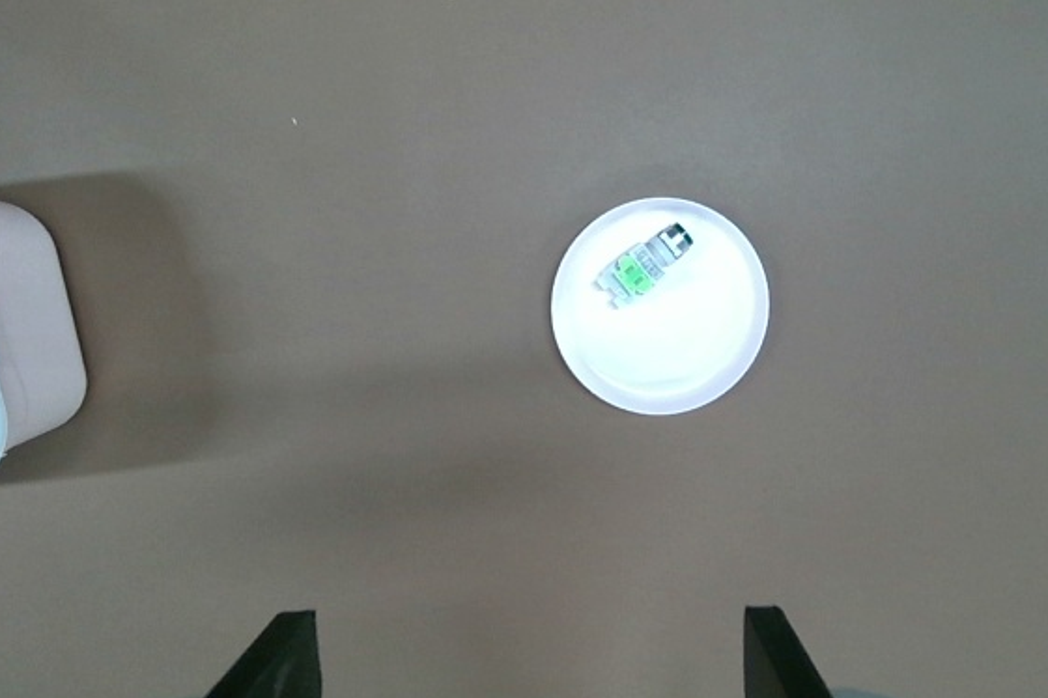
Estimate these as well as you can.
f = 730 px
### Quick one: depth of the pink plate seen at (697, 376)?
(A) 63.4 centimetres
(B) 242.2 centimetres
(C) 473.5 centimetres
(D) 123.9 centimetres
A

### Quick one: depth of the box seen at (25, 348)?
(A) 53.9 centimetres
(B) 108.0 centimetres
A

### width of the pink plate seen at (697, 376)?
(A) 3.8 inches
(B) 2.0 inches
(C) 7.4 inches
C

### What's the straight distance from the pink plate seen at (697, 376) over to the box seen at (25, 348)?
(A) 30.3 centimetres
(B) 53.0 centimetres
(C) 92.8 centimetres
B

